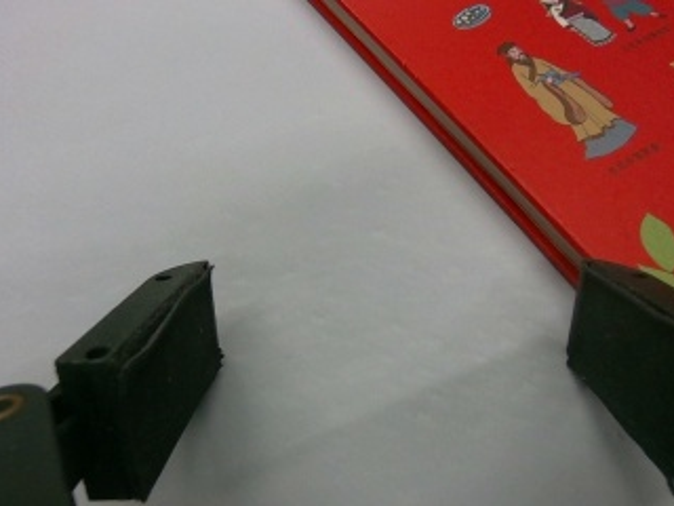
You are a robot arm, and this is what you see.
| the spot at pixel 1,57 depth (millimetres) | 157 |
| nearer to lens (the spot at pixel 542,319 / the spot at pixel 165,98) | spot at pixel 542,319 |
| the spot at pixel 470,169 distance to camera (millimetres) | 123 |
| distance from camera to the spot at pixel 213,131 (millimetres) | 137 |
| farther from viewpoint the spot at pixel 420,220 vs the spot at pixel 74,24 | spot at pixel 74,24 |
